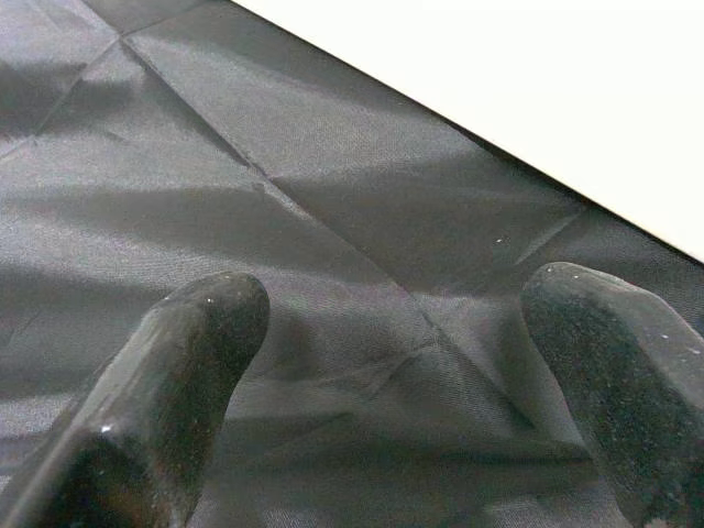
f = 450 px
Input: Would the black cloth located at [329, 198] be more than 11 inches from the camera in this shot? Yes or no?
Output: no
Input: Would the spot at [373, 131] be more than 10 inches from the camera in this shot? Yes or no?
Output: no
Input: Would the spot at [496, 231] be more than 7 inches from the camera in this shot? Yes or no?
Output: no
Input: Would the spot at [339, 504] be more than 2 inches from the camera in this shot? Yes or no?
Output: yes
Input: Would the spot at [173, 109] be more than 11 inches from the camera in this shot? Yes or no?
Output: no
